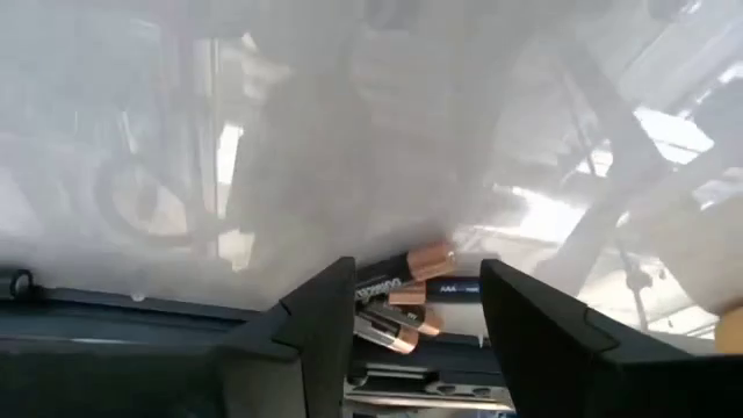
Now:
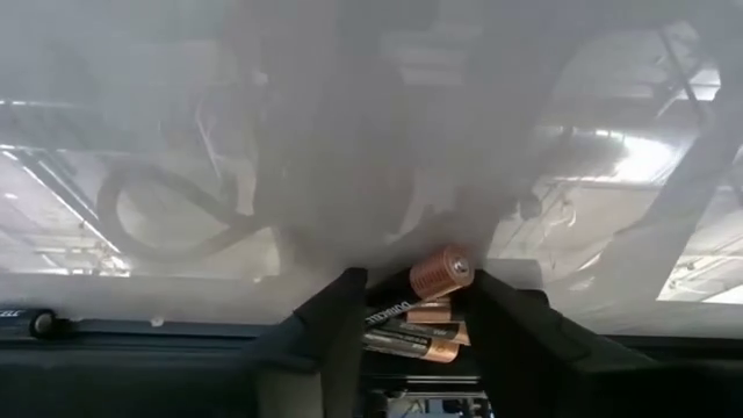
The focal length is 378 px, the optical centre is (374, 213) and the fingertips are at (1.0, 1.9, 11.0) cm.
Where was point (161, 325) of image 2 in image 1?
[142, 301]
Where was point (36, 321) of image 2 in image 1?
[16, 282]
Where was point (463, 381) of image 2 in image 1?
[413, 374]
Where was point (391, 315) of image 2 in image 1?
[379, 292]
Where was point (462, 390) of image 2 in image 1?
[407, 389]
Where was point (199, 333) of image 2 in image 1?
[175, 313]
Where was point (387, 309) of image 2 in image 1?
[377, 285]
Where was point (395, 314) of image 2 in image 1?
[383, 290]
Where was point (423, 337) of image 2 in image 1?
[395, 323]
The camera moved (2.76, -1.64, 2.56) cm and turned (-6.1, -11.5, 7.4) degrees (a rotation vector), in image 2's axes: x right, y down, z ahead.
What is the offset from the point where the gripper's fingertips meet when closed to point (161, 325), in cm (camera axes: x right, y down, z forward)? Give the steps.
In image 1: (142, 301)
Lens distortion: small
Without the rotation = (142, 301) rotated by (6.1, 11.5, -7.4) degrees = (248, 275)
Shift in x = 248 - 161 = 87 px
Pixels from centre = 248 - 374 = -126 px
Depth = (focal length · move right - pixels from centre · move ahead) / shift = (378 · 2.76 - (-126) · 2.56) / 87 = (1043.28 - (-322.56)) / 87 = 1365.84 / 87 = 15.7 cm
Right of the camera = (x - centre x) · depth / focal length = (161 - 374) · 15.7 / 378 = -8.8 cm
Down from the camera = (y - centre y) · depth / focal length = (325 - 213) · 15.7 / 378 = 4.7 cm
Offset = (right, down, depth) - fingertips = (-8.8, 4.7, 15.7) - (1.0, 1.9, 11.0) = (-9.8, 2.8, 4.7) cm
Between the fingers? no
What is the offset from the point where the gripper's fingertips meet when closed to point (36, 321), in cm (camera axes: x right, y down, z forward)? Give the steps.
In image 1: (16, 282)
Lens distortion: small
Without the rotation = (16, 282) rotated by (6.1, 11.5, -7.4) degrees = (150, 268)
Shift in x = 150 - 36 = 114 px
Pixels from centre = 150 - 374 = -224 px
Depth = (focal length · move right - pixels from centre · move ahead) / shift = (378 · 2.76 - (-224) · 2.56) / 114 = (1043.28 - (-573.44)) / 114 = 1616.72 / 114 = 14.2 cm
Right of the camera ≈ -12.9 cm
Down from the camera ≈ 4.1 cm
Offset = (right, down, depth) - fingertips = (-12.9, 4.1, 14.2) - (1.0, 1.9, 11.0) = (-13.9, 2.2, 3.2) cm
Between the fingers? no
